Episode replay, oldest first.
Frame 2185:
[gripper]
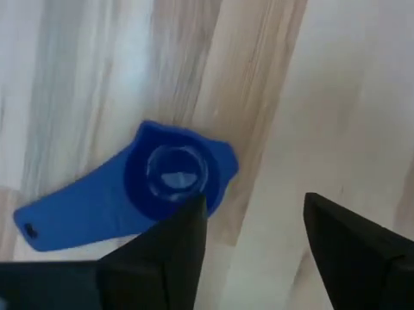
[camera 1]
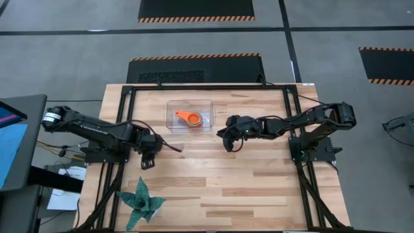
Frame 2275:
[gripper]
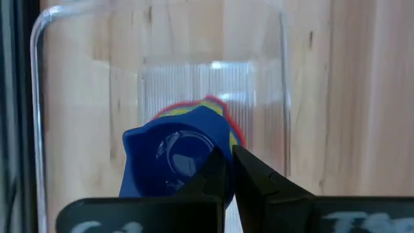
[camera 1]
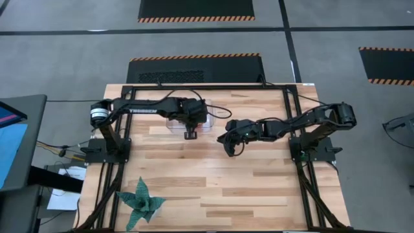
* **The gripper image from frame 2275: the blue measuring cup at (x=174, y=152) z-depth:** 13cm
